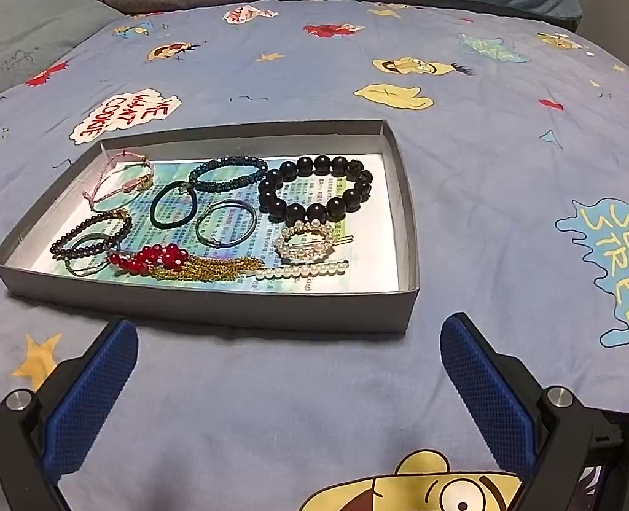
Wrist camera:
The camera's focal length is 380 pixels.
(1) what is distance between the spot at pixel (544, 331) and the spot at pixel (279, 283)
[a] 26.3 cm
[b] 16.7 cm
[c] 41.4 cm
[d] 10.6 cm
Solution: [b]
(2) what is distance between the spot at pixel (382, 365) and the spot at pixel (534, 277)
[a] 6.6 cm
[b] 12.3 cm
Solution: [b]
(3) what is distance between the spot at pixel (451, 292) and the spot at pixel (434, 478)
[a] 11.2 cm
[b] 7.9 cm
[c] 22.9 cm
[d] 16.0 cm
Solution: [a]
(4) I need to know: is the spot at pixel (429, 151) over 20 cm from the camera?
[a] No
[b] Yes
Solution: [b]
(5) closest to cam between the spot at pixel (382, 365) and the spot at pixel (451, 292)?
[a] the spot at pixel (451, 292)
[b] the spot at pixel (382, 365)
Solution: [b]
(6) how far away is the spot at pixel (544, 331) from the camera in this shot
[a] 19.4 cm
[b] 101.7 cm
[c] 33.8 cm
[d] 58.6 cm
Solution: [a]
(7) Is the gap between the camera and the spot at pixel (434, 478) smaller than 30 cm?
[a] No
[b] Yes
Solution: [b]
